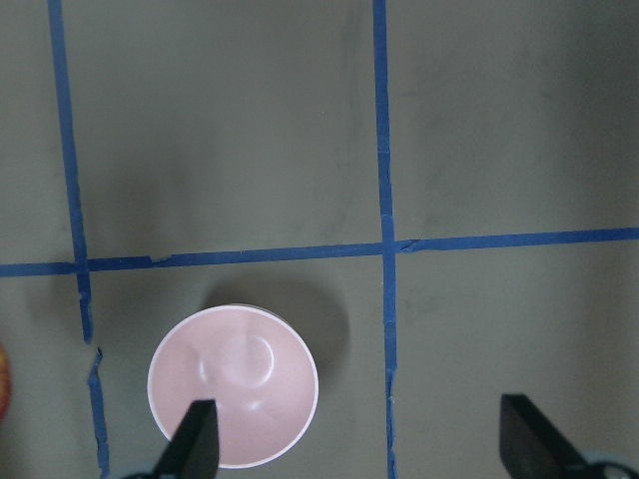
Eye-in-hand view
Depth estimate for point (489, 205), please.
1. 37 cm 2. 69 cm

1

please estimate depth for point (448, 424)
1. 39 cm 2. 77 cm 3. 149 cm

1

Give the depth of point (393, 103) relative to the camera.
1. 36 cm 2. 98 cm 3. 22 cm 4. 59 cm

1

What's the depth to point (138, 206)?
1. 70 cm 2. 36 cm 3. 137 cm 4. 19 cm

2

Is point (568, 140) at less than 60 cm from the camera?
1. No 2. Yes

2

